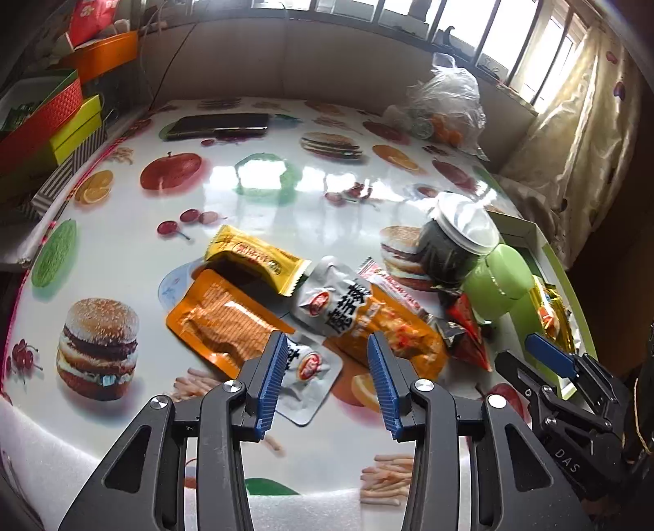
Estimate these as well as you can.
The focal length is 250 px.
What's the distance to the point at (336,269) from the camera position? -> approx. 19 cm
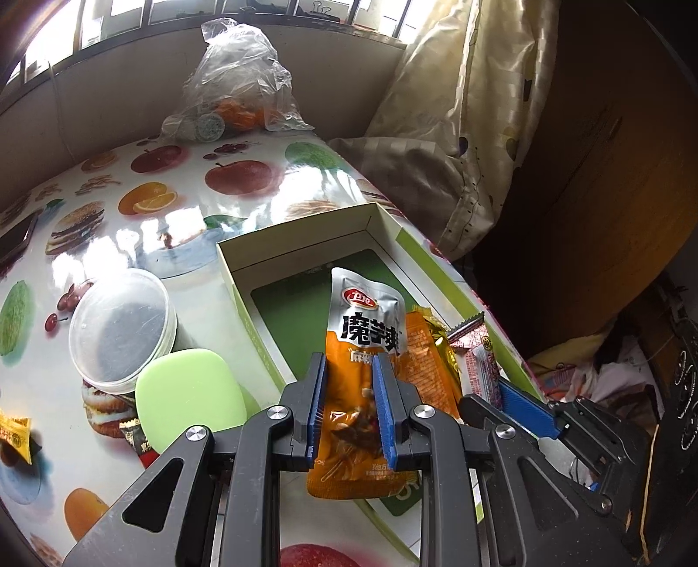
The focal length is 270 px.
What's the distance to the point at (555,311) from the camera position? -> approx. 68 cm
